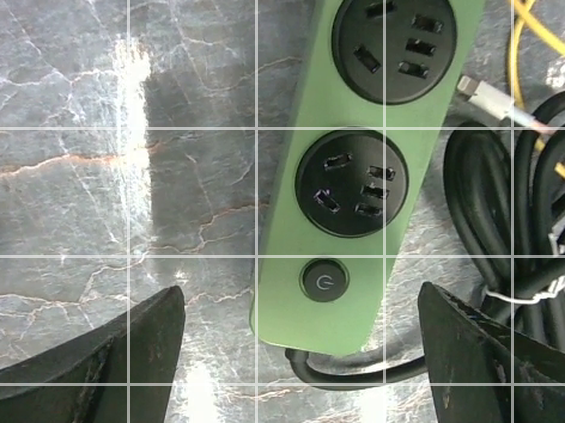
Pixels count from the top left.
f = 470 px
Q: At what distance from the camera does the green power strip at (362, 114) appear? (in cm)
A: roughly 14.5 cm
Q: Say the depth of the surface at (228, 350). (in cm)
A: roughly 20.5 cm
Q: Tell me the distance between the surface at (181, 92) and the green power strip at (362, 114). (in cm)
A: roughly 6.4 cm
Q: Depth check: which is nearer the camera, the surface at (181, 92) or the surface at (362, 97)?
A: the surface at (362, 97)
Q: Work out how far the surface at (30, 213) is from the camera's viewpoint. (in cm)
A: roughly 17.7 cm
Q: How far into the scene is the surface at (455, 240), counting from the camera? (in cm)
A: roughly 19.7 cm
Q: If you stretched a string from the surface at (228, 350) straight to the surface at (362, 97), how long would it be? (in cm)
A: roughly 12.4 cm
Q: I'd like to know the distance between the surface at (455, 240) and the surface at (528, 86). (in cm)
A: roughly 6.7 cm
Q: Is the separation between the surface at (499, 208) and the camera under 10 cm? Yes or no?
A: no
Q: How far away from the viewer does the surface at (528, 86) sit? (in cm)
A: roughly 17.7 cm
